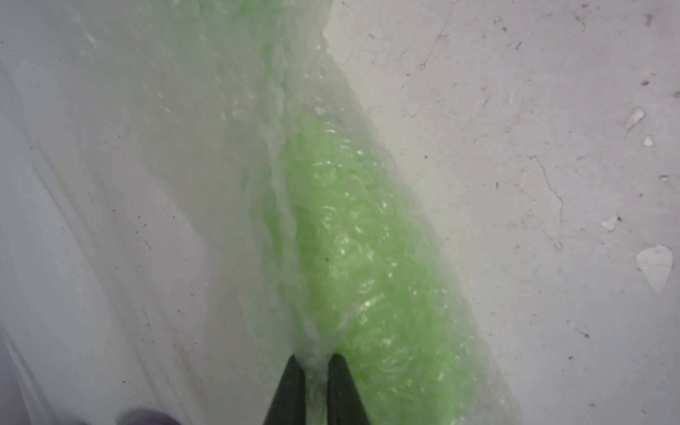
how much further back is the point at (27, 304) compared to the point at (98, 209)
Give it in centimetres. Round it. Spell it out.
Nine centimetres.

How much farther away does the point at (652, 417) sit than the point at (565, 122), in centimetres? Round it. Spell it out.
Two centimetres.

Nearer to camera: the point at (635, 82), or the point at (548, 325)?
The point at (635, 82).

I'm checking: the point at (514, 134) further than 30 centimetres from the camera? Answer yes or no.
No.

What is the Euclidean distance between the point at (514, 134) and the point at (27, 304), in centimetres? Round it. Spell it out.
Fifty centimetres.

